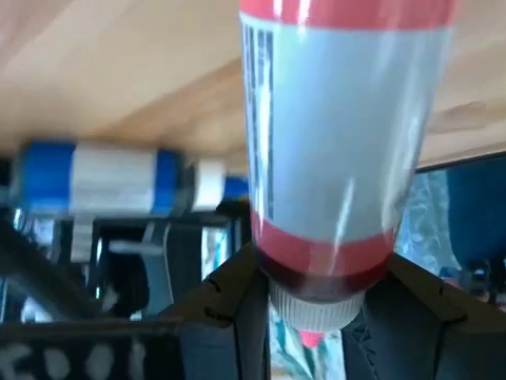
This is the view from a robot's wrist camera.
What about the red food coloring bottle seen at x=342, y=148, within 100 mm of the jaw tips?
Yep.
